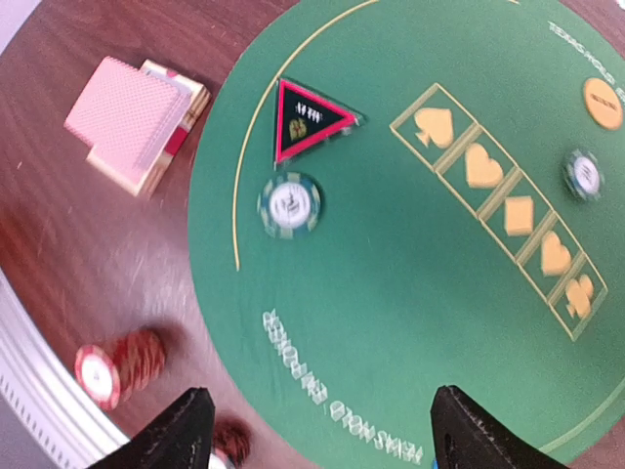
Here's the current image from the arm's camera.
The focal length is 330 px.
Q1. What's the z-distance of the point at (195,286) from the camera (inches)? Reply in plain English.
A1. From the viewpoint of this photo, the point at (195,286) is 8.8in away.

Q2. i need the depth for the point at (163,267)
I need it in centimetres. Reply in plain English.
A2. From the lens, the point at (163,267) is about 22.7cm away.

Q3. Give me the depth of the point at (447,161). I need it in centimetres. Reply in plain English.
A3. The camera is separated from the point at (447,161) by 21.7cm.

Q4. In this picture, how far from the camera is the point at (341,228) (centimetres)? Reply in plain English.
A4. The point at (341,228) lies at roughly 21.9cm from the camera.

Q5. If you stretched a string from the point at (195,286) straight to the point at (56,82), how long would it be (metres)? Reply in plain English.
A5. The point at (56,82) lies at a distance from the point at (195,286) of about 0.270m.

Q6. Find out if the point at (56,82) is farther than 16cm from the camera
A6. Yes.

